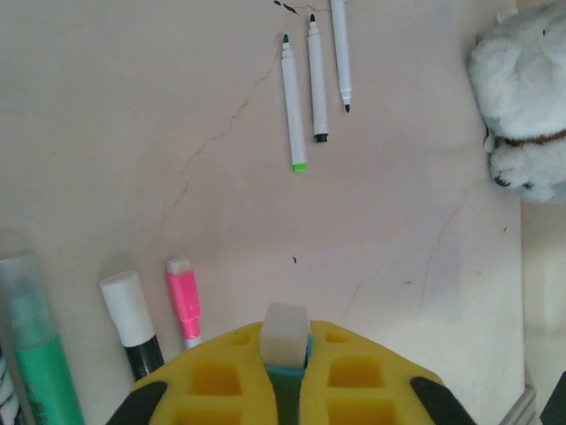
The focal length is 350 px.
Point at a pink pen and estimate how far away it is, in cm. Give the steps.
Position in the image: (183, 298)
Opposite edges: (172, 305), (198, 299)
Span in the image = √((198 - 172)² + (305 - 299)²) = 27 px
Actual span ≈ 1.3 cm
Distance from the camera = focal length × actual span / span in the image = 350 × 1.3 / 27 = 16.9 cm
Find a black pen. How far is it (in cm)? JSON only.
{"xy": [133, 320], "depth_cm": 15.5}
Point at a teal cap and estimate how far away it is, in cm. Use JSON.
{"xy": [286, 382], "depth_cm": 6.8}
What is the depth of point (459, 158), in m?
0.40
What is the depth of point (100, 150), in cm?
15.8
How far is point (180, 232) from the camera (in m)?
0.18
